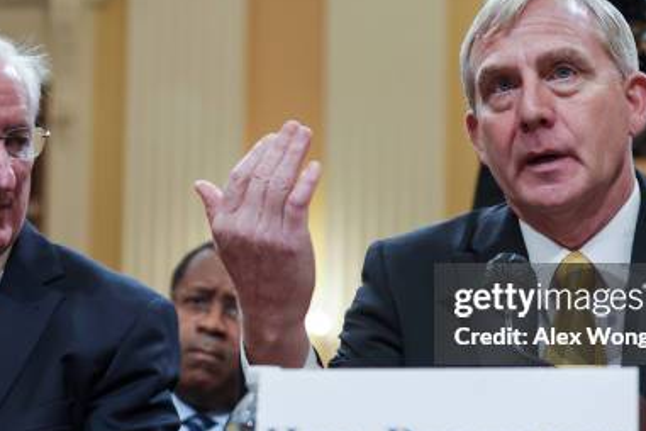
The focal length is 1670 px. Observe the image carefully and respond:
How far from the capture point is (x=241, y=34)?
7848mm

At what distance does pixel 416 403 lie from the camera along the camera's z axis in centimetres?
145

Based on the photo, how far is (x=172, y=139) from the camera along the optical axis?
772cm

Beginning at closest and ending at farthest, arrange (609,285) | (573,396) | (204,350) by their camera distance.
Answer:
(573,396) → (609,285) → (204,350)

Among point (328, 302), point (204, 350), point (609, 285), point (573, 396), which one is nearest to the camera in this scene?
point (573, 396)

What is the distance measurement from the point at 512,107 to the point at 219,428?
86.1 inches

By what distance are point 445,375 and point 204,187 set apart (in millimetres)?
754

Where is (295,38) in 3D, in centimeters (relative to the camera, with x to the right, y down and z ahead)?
(-13, -83, 788)

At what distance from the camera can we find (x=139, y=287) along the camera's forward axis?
2.71m

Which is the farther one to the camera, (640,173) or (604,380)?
(640,173)

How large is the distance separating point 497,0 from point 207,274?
2499mm

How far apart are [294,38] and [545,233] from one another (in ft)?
18.2

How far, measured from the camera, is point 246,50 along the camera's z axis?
7.86 meters

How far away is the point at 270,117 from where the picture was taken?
782cm

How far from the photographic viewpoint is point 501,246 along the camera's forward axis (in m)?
2.42

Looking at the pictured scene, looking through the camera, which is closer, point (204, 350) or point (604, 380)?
point (604, 380)

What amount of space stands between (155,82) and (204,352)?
3406mm

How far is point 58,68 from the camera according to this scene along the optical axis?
783 centimetres

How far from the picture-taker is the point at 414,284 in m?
2.42

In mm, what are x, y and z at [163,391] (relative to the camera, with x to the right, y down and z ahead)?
(-252, 277, 2652)

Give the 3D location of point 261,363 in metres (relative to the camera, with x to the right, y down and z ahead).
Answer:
(-0.08, 0.20, 2.21)

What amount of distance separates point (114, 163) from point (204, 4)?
2.82 ft

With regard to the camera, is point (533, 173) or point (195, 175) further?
point (195, 175)
